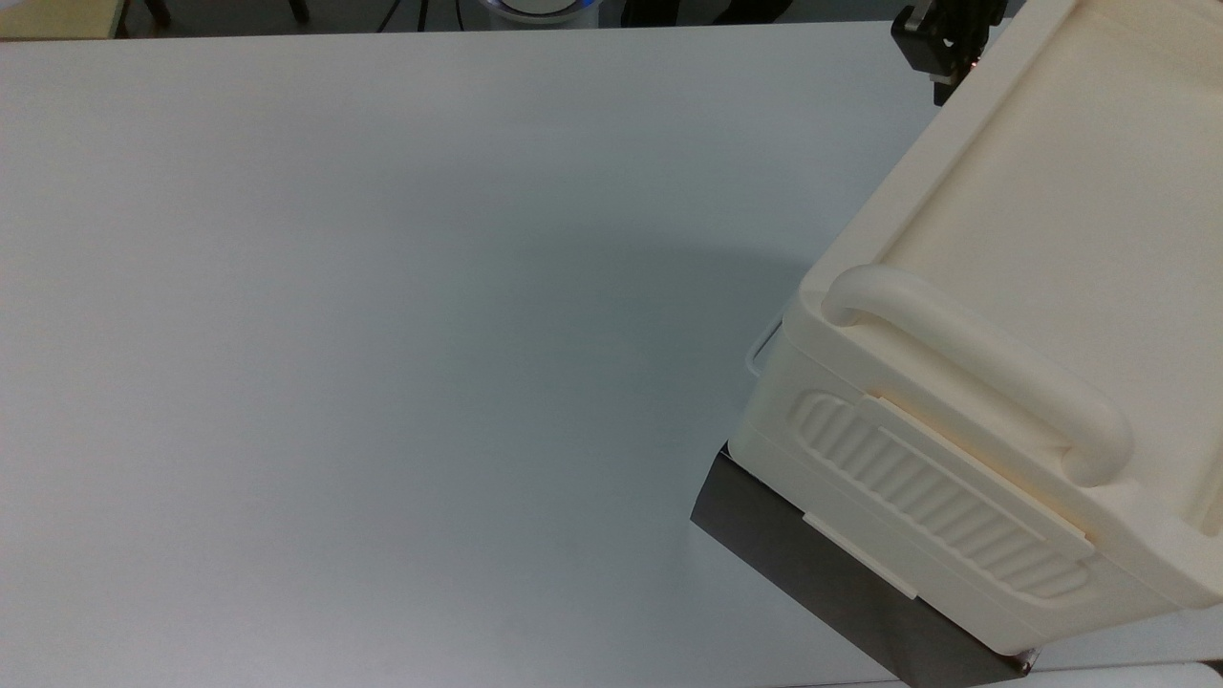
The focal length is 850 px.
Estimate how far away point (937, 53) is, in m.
0.563
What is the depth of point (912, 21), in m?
0.546
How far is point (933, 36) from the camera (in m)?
0.550
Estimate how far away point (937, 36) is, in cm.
55.4
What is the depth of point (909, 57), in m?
0.584
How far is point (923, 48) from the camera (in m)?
0.558
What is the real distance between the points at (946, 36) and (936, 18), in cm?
1.5
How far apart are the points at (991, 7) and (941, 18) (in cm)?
4.1
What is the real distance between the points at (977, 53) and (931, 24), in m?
0.088
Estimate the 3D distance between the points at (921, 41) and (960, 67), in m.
0.062
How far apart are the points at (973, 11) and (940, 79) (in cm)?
5.5
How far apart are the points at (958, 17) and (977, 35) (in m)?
0.038
